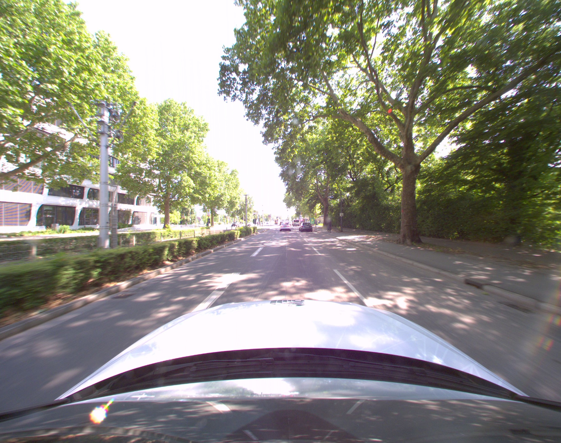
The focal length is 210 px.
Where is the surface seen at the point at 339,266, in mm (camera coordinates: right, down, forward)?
(1885, 1575, 7237)

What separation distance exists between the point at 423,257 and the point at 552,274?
3.25 metres

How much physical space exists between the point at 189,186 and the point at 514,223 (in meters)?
38.3

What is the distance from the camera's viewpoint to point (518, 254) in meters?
8.01

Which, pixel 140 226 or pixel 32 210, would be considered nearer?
pixel 32 210

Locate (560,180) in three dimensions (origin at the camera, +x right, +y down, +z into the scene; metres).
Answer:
(10.82, -1.55, 8.22)

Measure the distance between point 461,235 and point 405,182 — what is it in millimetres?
6709

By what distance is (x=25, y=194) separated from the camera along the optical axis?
2806 cm

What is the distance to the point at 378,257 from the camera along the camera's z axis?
938 centimetres

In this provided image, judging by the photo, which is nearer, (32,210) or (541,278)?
(541,278)

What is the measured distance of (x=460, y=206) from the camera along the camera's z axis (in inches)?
485

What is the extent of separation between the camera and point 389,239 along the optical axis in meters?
15.8

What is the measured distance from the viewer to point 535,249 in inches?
345

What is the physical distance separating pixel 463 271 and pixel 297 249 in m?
6.99

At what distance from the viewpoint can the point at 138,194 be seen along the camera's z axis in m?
36.3

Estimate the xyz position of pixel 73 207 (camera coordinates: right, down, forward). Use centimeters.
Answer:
(-3457, -211, 3446)

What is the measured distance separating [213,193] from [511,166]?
4063cm

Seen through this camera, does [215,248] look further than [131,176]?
No

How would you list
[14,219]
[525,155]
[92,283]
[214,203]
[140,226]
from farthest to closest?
[214,203] → [140,226] → [14,219] → [525,155] → [92,283]

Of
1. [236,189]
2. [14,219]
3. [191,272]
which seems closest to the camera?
[191,272]

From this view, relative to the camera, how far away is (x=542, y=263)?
658 cm

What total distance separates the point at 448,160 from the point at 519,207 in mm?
3889

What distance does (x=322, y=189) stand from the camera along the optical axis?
4978 centimetres
